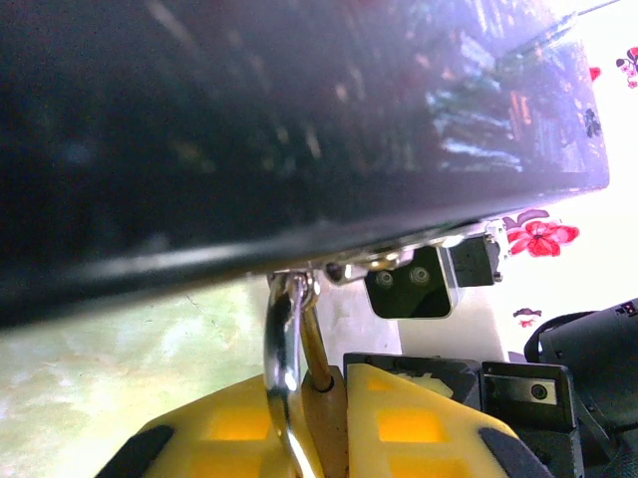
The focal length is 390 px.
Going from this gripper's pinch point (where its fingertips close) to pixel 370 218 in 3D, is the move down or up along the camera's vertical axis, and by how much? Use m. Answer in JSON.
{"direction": "up", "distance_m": 0.032}

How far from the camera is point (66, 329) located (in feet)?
0.356

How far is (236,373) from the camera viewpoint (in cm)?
16.5

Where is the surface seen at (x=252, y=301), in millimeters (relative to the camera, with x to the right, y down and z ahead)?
(-31, 29, 182)

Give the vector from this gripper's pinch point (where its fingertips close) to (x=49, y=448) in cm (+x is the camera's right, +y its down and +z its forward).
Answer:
(-7.1, 2.5, 0.5)

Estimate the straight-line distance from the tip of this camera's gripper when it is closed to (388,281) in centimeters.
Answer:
9.8

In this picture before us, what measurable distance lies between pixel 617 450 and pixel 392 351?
15.8 cm

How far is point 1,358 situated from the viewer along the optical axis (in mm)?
95

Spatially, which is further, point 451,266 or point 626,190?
point 626,190

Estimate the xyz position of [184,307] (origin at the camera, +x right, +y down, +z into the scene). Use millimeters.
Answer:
(-50, 26, 147)

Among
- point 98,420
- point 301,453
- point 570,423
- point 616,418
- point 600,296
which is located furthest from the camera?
point 600,296

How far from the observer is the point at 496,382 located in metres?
0.169

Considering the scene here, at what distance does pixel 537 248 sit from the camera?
0.649 meters

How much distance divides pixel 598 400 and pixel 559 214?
1.739 ft

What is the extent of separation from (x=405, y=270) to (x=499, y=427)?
12.0cm

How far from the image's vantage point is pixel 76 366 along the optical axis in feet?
0.359

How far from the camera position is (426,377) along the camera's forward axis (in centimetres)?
15.9

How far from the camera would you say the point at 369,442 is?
60mm

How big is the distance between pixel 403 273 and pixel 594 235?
1.926 ft

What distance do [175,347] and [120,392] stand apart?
0.081ft

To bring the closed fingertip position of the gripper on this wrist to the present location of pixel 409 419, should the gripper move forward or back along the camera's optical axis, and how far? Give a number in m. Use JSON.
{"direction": "back", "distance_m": 0.024}

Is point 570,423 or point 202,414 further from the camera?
point 570,423

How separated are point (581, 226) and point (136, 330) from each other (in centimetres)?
69.5

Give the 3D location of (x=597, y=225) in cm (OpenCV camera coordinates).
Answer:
(44.2, -2.1, 61.5)

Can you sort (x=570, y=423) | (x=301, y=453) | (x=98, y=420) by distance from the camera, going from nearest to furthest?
1. (x=301, y=453)
2. (x=98, y=420)
3. (x=570, y=423)

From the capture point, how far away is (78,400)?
0.355ft

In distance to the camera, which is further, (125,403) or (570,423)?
(570,423)
